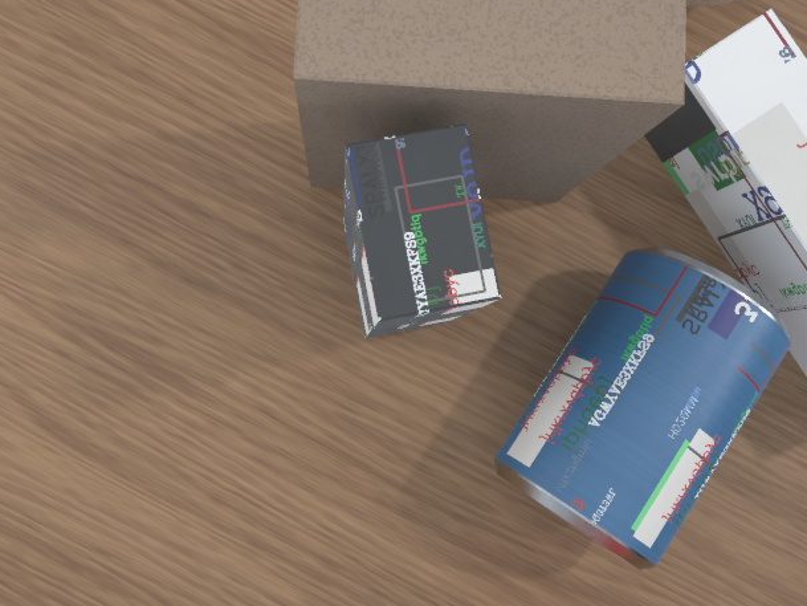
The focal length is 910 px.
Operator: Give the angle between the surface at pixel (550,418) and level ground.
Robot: Approximately 59 degrees
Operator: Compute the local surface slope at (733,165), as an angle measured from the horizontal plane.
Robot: Approximately 90 degrees
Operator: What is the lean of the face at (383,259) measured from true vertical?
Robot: Approximately 90 degrees
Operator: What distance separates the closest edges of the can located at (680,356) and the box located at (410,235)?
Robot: Approximately 2 inches
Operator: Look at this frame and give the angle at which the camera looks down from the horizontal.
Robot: Approximately 84 degrees
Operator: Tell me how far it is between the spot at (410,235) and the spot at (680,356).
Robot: Approximately 5 inches
